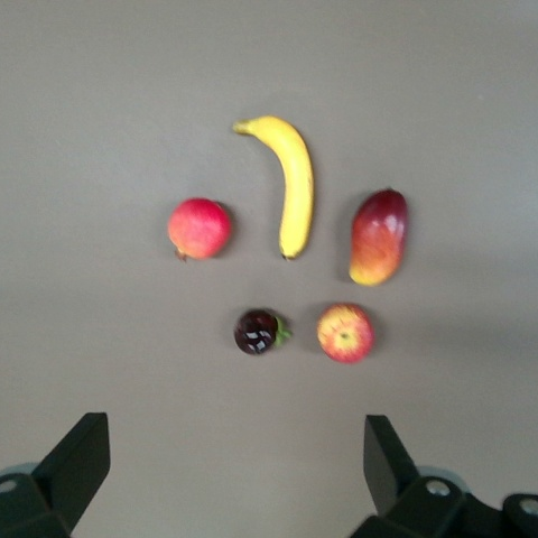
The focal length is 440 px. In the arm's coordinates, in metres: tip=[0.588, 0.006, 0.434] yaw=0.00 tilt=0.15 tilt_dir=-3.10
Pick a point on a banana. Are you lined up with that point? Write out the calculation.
Banana: pixel (274, 131)
Going straight down, the gripper lands at: (305, 288)
Gap right in the image ≈ -0.035 m
Gap up in the image ≈ 0.203 m
Image right, in the arm's axes = (cos(yaw), sin(yaw)) = (cos(0.00), sin(0.00)) = (1.000, 0.000)
Image up, in the arm's axes = (-sin(yaw), cos(yaw)) = (0.000, 1.000)
Move = gap right × image right + gap up × image up = -0.035 × (1.000, 0.000) + 0.203 × (0.000, 1.000) = (-0.035, 0.203) m
Goal = tip + move = (0.588, 0.006) + (-0.035, 0.203) = (0.553, 0.209) m
Length of the move = √((-0.035)² + 0.203²) = 0.206 m
Lined up (within 0.02 m)? 0.206 ≥ 0.02, so no
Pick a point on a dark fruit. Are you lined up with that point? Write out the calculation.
Dark fruit: pixel (258, 331)
Going straight down, the gripper lands at: (305, 288)
Gap right in the image ≈ -0.059 m
Gap up in the image ≈ -0.049 m
Image right, in the arm's axes = (cos(yaw), sin(yaw)) = (cos(0.00), sin(0.00)) = (1.000, 0.000)
Image up, in the arm's axes = (-sin(yaw), cos(yaw)) = (0.000, 1.000)
Move = gap right × image right + gap up × image up = -0.059 × (1.000, 0.000) + (-0.049) × (0.000, 1.000) = (-0.059, -0.049) m
Goal = tip + move = (0.588, 0.006) + (-0.059, -0.049) = (0.529, -0.043) m
Length of the move = √((-0.059)² + (-0.049)²) = 0.077 m
Lined up (within 0.02 m)? 0.077 ≥ 0.02, so no
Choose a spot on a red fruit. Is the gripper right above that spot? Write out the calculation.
Red fruit: pixel (198, 224)
Going straight down, the gripper lands at: (305, 288)
Gap right in the image ≈ -0.128 m
Gap up in the image ≈ 0.089 m
Image right, in the arm's axes = (cos(yaw), sin(yaw)) = (cos(0.00), sin(0.00)) = (1.000, 0.000)
Image up, in the arm's axes = (-sin(yaw), cos(yaw)) = (0.000, 1.000)
Move = gap right × image right + gap up × image up = -0.128 × (1.000, 0.000) + 0.089 × (0.000, 1.000) = (-0.128, 0.089) m
Goal = tip + move = (0.588, 0.006) + (-0.128, 0.089) = (0.460, 0.095) m
Length of the move = √((-0.128)² + 0.089²) = 0.156 m
Lined up (within 0.02 m)? 0.156 ≥ 0.02, so no
